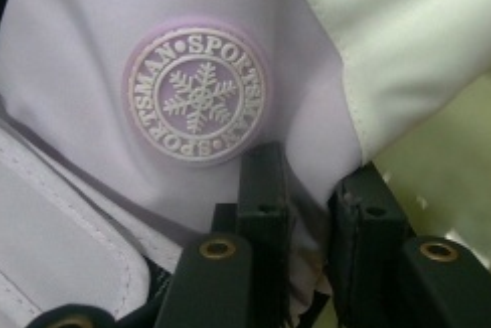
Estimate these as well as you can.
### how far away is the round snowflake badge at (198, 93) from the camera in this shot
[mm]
84 mm from the camera.

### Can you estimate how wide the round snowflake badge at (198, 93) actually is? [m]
roughly 0.026 m

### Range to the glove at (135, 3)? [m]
0.081 m from the camera.

